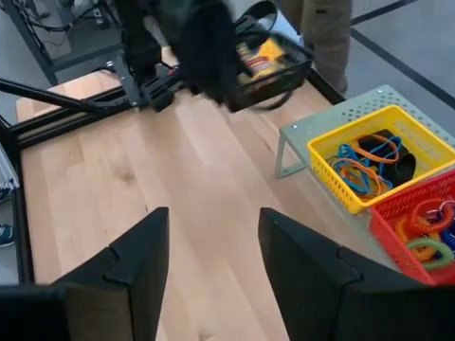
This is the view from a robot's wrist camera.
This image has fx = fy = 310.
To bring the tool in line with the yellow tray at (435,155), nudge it right.
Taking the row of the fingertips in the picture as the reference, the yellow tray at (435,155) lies above it.
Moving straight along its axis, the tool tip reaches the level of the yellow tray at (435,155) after 0.296m.
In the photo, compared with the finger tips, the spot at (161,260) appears lower.
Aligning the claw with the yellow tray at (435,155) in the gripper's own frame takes 0.321m right and 0.072m down.
